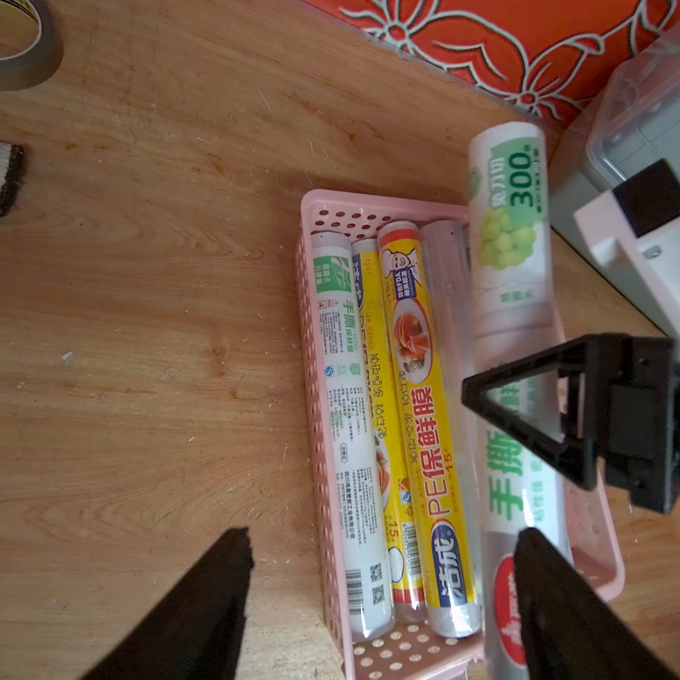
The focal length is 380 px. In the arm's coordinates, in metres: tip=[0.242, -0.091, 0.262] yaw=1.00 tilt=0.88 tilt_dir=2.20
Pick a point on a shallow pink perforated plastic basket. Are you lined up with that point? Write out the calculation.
Shallow pink perforated plastic basket: pixel (411, 653)
Spot straight below the gripper: (253, 495)
Offset right in the image ≈ 0.109 m
Offset up in the image ≈ -0.096 m
Image right, in the arm's axes = (cos(yaw), sin(yaw)) = (cos(1.00), sin(1.00)) = (0.540, 0.841)
Image up, in the arm's axes = (-sin(yaw), cos(yaw)) = (-0.841, 0.540)
Move = offset right * image right + offset up * image up = 0.109 * (0.540, 0.841) + (-0.096) * (-0.841, 0.540) = (0.140, 0.040) m
New position = tip + move = (0.242, -0.091) + (0.140, 0.040) = (0.382, -0.051) m
Length of the move = sqrt(0.140^2 + 0.040^2) = 0.146 m
Lined up (within 0.02 m)? 0.146 >= 0.02, so no
